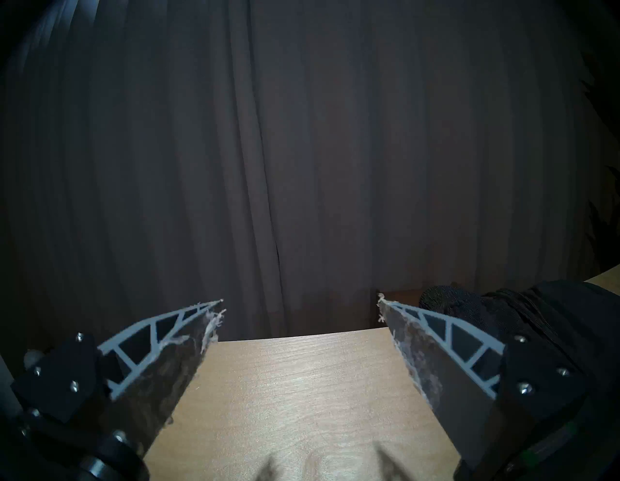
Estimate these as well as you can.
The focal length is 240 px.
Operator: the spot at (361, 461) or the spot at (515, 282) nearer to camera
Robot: The spot at (361, 461).
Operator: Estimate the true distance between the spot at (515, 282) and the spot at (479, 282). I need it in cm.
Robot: Roughly 19.6 cm in a straight line.
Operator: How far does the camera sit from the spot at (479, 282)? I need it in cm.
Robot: I'd say 100.1 cm.
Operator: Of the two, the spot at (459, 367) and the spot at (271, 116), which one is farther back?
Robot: The farther one is the spot at (271, 116).
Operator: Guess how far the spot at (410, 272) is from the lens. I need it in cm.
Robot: It's about 103.3 cm away.
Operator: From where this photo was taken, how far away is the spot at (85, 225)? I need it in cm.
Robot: 92.5 cm, roughly.
